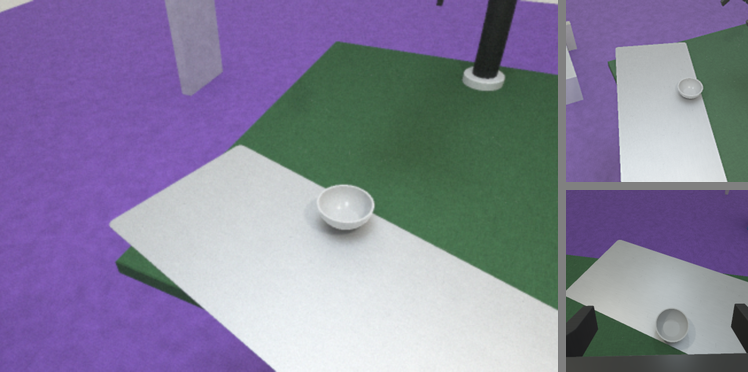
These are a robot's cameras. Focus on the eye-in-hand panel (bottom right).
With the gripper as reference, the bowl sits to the right.
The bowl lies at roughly 42 cm from the camera.
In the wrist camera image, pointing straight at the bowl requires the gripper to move down.
